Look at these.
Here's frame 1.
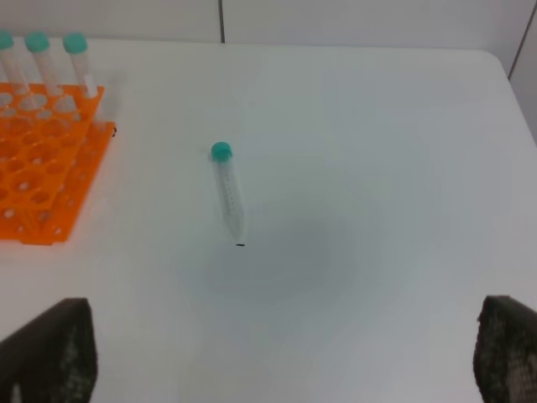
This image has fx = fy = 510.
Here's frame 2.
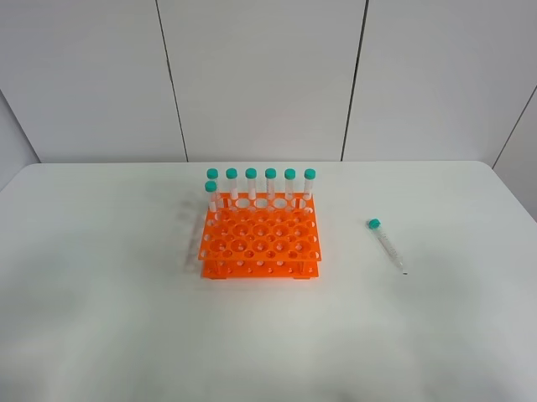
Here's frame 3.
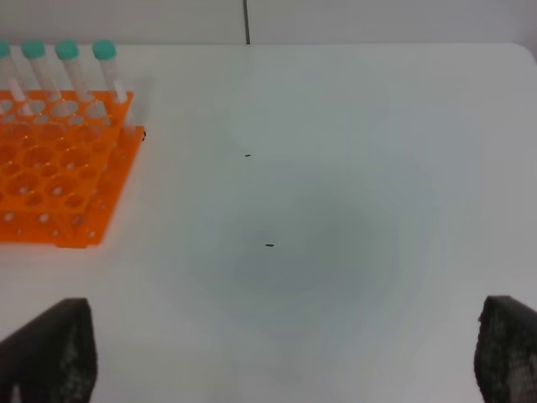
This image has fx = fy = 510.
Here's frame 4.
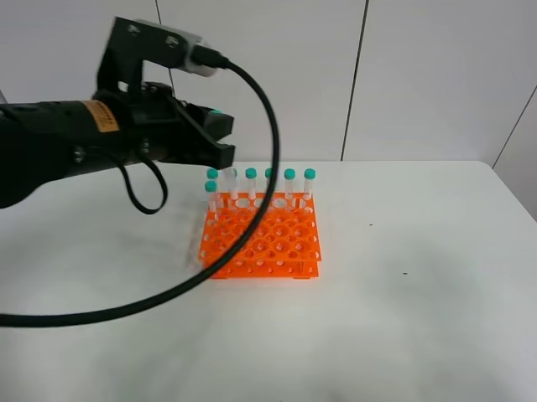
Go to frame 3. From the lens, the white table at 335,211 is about 49.7 centimeters away.
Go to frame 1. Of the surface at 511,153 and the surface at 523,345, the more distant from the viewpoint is the surface at 511,153.
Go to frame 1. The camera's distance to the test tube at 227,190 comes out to 51.4 centimeters.
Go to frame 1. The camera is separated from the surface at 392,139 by 57.6 centimeters.
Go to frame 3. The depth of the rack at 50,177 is 47.1 centimeters.
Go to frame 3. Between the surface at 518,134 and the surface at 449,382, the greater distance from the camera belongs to the surface at 518,134.
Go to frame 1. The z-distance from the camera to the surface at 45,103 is 51.8 centimeters.
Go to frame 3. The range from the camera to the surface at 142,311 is 42.8 centimeters.
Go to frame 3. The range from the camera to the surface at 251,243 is 47.3 centimeters.
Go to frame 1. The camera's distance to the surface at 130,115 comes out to 58.5 centimeters.
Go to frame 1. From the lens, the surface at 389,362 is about 40.1 centimeters away.
